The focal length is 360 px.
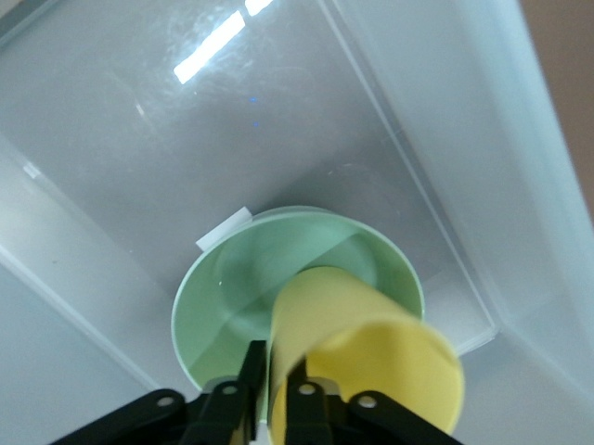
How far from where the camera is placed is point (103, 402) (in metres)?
0.234

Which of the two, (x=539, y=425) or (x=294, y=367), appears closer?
(x=294, y=367)

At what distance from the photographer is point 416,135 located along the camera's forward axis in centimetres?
18.7

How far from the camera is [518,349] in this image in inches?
9.36

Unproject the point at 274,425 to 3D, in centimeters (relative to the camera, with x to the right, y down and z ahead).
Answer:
(-0.9, 7.2, 12.9)

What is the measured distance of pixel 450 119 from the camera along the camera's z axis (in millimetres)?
184

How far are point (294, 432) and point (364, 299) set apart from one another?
8.7cm

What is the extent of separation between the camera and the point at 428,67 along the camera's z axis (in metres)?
0.174

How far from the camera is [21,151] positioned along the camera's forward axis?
173mm

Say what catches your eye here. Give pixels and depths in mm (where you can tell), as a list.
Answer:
- clear bin (418, 139)
- bowl (232, 297)
- cup (361, 344): 206 mm

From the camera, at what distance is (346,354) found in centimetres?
20.6

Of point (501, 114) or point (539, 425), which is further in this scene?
point (539, 425)

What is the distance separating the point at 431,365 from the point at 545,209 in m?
0.112

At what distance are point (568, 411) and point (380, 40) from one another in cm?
25.0

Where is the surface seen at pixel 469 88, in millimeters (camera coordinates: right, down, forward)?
(85, -69, 179)

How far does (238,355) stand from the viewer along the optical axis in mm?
209

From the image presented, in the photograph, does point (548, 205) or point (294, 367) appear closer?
point (294, 367)

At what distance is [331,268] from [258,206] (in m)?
0.056
